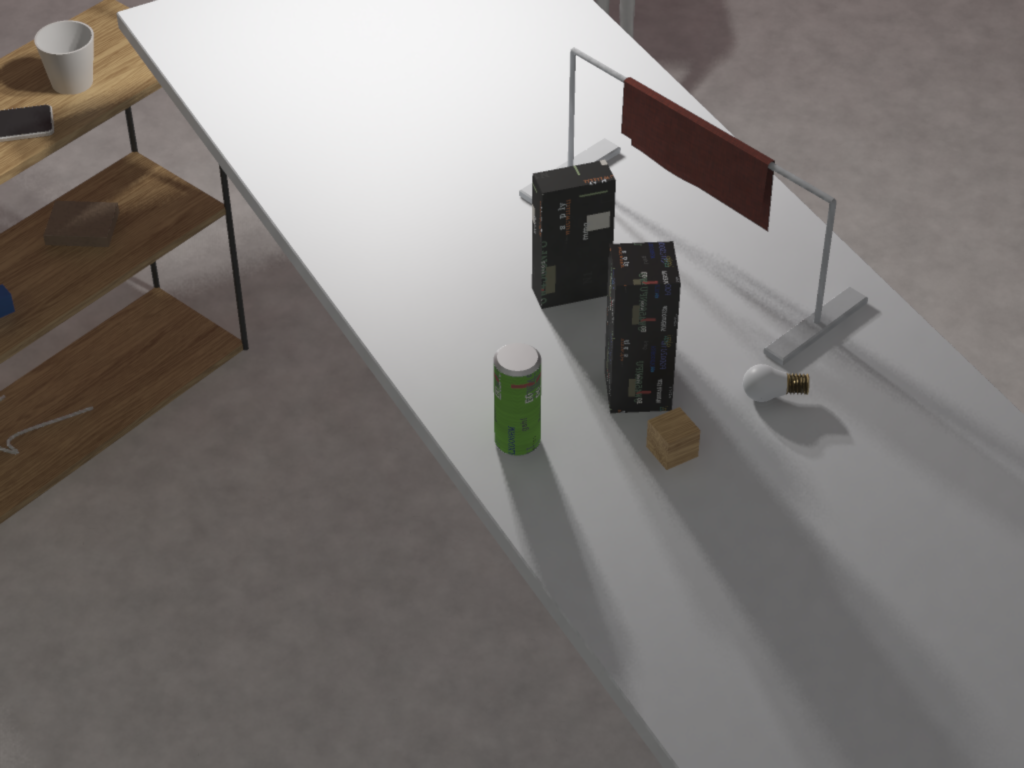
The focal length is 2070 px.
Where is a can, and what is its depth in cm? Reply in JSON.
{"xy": [517, 399], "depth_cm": 228.7}
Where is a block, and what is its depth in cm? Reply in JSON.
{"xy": [673, 438], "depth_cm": 231.5}
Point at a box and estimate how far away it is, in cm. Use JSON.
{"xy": [572, 232], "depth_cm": 246.1}
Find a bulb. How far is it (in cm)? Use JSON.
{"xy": [773, 383], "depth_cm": 238.9}
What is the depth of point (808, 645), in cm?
215.8
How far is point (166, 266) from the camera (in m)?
3.910
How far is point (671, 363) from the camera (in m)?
2.352
